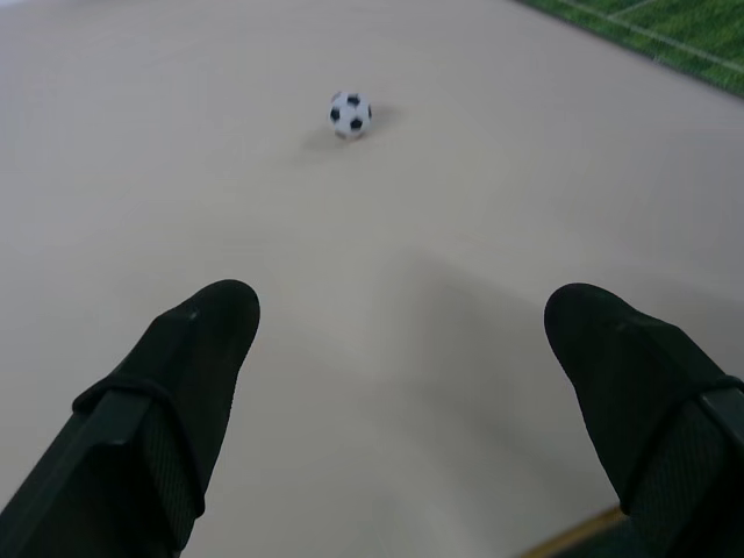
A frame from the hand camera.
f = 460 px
<question>I'd like to know the width of the soccer ball. Answer in cm.</question>
<answer>2.4</answer>
